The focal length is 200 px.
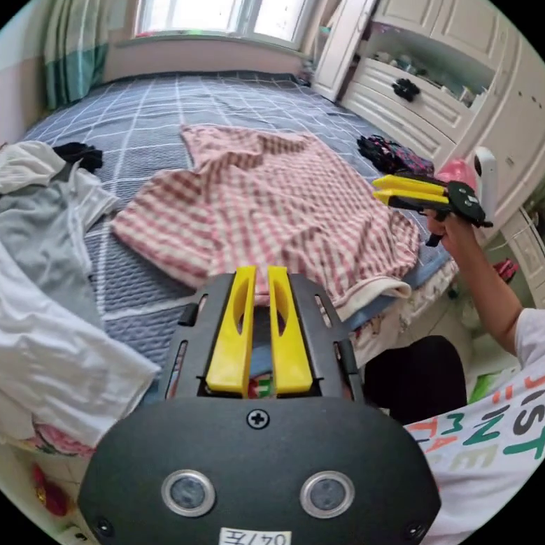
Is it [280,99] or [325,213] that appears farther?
[280,99]

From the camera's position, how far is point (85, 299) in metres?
0.186

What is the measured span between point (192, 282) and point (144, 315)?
81 millimetres

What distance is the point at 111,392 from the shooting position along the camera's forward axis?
152 mm

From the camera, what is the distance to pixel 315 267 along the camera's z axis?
33.3cm

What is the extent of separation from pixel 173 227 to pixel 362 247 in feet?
1.238

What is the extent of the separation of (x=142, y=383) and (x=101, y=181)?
0.429 meters

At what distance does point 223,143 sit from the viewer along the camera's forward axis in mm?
491

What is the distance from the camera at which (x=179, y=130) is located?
19.41 inches

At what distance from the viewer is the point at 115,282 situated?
23.0 centimetres

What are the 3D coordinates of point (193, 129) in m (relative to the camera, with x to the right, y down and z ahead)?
(-0.252, -0.464, 0.505)

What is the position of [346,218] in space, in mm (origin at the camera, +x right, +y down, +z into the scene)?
(188, -134, 466)

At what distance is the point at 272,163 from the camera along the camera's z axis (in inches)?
20.28

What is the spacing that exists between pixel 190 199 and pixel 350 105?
5.263 ft

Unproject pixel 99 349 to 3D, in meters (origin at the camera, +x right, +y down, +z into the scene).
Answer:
(-0.190, 0.088, 0.156)

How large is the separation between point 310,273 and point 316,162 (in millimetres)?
469

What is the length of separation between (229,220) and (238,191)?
9.9cm

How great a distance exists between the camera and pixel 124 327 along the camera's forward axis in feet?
0.670

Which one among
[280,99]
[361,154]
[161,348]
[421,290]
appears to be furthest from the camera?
[280,99]

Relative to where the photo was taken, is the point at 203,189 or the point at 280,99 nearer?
the point at 203,189

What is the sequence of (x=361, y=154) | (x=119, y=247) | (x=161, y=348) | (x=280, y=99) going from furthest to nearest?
(x=280, y=99) > (x=361, y=154) > (x=119, y=247) > (x=161, y=348)

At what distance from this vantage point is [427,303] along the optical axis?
43.2cm
